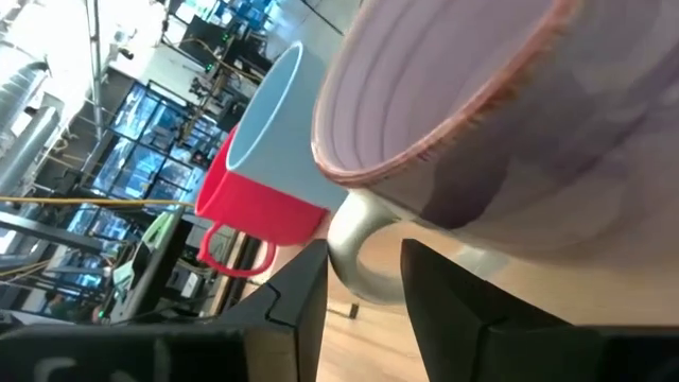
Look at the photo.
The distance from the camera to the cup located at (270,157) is 170 millimetres.
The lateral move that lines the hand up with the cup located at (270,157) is 44 millimetres left.
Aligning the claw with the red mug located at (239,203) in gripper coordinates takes 86 millimetres left and 44 millimetres down.
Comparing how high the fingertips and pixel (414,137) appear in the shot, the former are lower.
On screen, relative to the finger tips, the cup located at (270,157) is higher.
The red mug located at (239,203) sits 175 millimetres from the gripper's fingertips.
